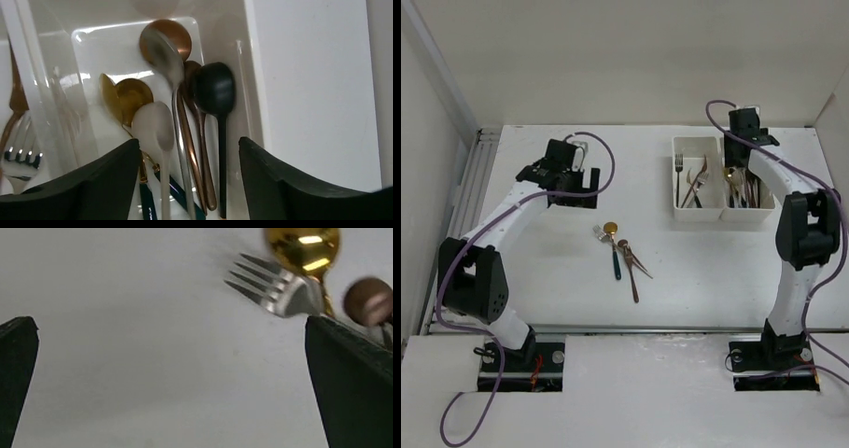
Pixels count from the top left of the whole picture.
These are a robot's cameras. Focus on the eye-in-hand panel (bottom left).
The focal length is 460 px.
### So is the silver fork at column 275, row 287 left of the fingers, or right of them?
Right.

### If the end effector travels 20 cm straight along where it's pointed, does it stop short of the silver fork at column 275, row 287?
No.

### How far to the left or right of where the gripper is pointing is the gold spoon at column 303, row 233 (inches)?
Right by 2.8 in.

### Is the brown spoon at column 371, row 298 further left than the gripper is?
No.

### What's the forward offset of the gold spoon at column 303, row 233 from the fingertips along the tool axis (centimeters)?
9.6 cm.

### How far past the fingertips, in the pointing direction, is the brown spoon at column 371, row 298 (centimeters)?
7.9 cm.

